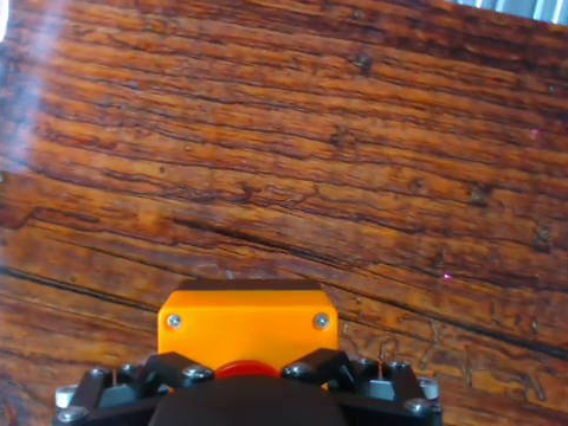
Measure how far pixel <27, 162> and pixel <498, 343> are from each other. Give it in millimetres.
That's roughly 508 millimetres.
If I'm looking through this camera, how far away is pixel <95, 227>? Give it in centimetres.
About 52.7 centimetres from the camera.
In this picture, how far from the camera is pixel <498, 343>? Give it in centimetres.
Estimated at 55.8 centimetres.
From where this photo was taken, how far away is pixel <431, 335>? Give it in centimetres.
I'd estimate 55.4 centimetres.
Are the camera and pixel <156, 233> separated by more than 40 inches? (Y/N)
N
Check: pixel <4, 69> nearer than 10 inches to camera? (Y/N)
N
